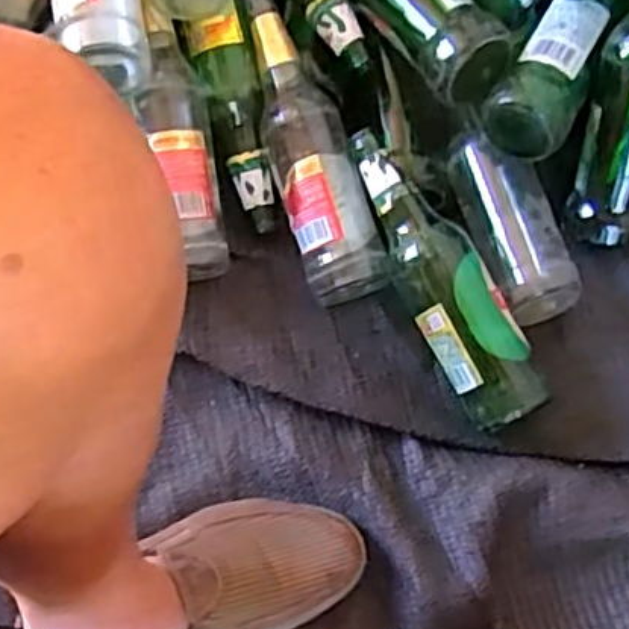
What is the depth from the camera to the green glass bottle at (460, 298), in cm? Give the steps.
Opposite edges: (357, 134), (519, 419)
Actual span across the line of sight ≈ 27.2 cm
Apparent span = √((519 − 357)² + (419 − 134)²) = 328 px
Focal length ≈ 860 px
Distance = focal length × actual span ÷ apparent span = 860 × 27.2 ÷ 328 = 71.3 cm
